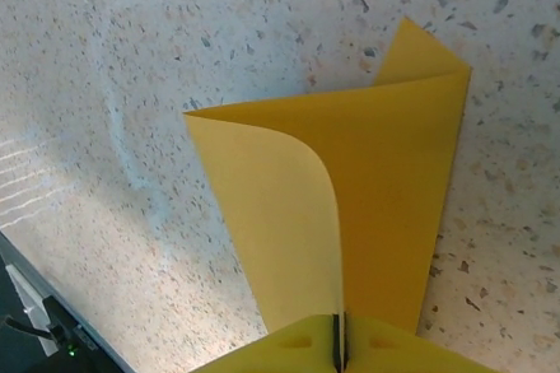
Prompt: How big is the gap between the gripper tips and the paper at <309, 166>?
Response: 46 millimeters

